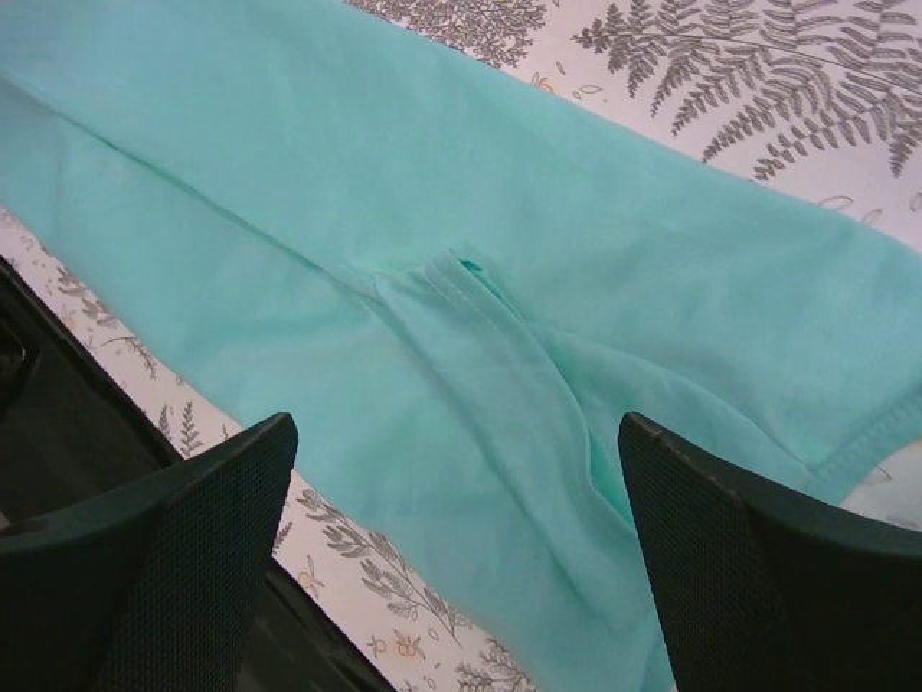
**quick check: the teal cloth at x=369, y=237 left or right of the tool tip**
left

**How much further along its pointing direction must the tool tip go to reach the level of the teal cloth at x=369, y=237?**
about 14.8 centimeters

